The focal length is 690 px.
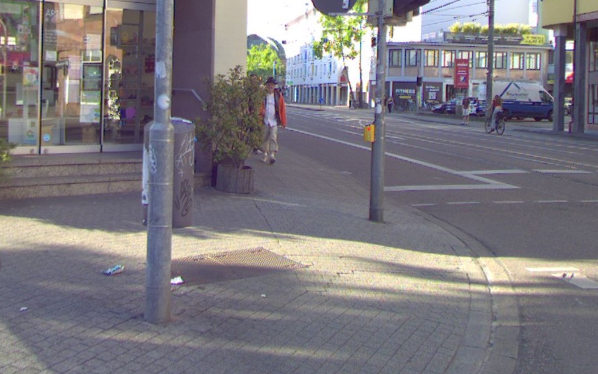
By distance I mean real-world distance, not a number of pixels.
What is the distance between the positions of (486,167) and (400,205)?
551cm

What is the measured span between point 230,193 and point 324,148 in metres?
11.1

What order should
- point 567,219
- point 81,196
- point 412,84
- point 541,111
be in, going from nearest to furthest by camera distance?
point 81,196 → point 567,219 → point 541,111 → point 412,84

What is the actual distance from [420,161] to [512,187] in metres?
4.22

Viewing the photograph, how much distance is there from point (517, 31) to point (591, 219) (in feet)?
213

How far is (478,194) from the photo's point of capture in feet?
37.0

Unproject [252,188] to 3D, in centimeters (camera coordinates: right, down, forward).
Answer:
(-62, 1, 914)

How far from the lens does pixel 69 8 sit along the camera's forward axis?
909cm

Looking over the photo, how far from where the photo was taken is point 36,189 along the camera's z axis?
7695 millimetres

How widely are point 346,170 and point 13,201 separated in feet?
23.7

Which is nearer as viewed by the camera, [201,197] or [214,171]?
[201,197]

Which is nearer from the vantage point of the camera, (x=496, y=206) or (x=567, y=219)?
(x=567, y=219)

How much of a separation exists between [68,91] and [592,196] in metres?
8.08

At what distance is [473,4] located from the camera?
74092 mm

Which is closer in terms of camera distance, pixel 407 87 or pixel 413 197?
pixel 413 197

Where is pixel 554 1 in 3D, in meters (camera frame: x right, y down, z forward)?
(12.25, -8.66, 34.19)

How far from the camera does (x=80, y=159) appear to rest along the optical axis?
8325 mm

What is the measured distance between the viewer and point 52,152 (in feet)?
29.4

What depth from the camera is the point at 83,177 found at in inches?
317

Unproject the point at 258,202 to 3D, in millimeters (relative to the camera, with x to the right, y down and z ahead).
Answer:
(-498, 167, 8383)

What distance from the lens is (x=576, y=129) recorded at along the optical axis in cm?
3327

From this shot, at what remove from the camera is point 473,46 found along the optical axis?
68.4m

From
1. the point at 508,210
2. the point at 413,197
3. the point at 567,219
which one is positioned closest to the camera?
the point at 567,219
